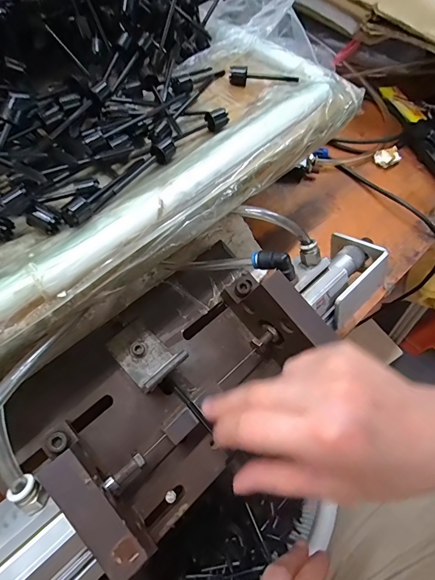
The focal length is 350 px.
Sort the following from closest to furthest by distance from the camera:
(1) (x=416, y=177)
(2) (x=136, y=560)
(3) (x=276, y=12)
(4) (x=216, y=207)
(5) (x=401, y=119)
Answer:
1. (2) (x=136, y=560)
2. (4) (x=216, y=207)
3. (3) (x=276, y=12)
4. (1) (x=416, y=177)
5. (5) (x=401, y=119)

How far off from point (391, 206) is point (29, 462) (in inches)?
18.58

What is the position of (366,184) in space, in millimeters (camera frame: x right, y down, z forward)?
(202, -143, 477)

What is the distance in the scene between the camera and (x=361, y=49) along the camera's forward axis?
0.589 metres

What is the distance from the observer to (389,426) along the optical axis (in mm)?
165

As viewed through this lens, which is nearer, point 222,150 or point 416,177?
point 222,150

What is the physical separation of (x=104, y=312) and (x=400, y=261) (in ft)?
1.080

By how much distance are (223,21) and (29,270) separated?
1.130 ft

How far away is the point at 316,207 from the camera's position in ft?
1.466

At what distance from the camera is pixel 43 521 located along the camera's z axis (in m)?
0.189

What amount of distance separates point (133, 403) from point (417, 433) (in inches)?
7.52

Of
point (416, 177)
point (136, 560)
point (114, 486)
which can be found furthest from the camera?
point (416, 177)

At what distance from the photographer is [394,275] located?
397mm

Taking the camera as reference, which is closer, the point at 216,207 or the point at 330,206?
the point at 216,207

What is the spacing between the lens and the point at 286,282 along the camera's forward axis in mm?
256

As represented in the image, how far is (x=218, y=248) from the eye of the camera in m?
0.328

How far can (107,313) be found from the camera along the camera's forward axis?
11.80 inches

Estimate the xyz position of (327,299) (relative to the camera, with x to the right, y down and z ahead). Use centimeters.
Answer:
(8.5, 0.7, 27.2)

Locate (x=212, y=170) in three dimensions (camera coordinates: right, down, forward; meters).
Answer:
(-0.004, -0.087, 0.255)

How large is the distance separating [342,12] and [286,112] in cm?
37.2

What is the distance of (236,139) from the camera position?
27.1 centimetres

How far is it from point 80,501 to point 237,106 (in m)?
0.318

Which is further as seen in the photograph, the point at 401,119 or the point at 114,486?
the point at 401,119
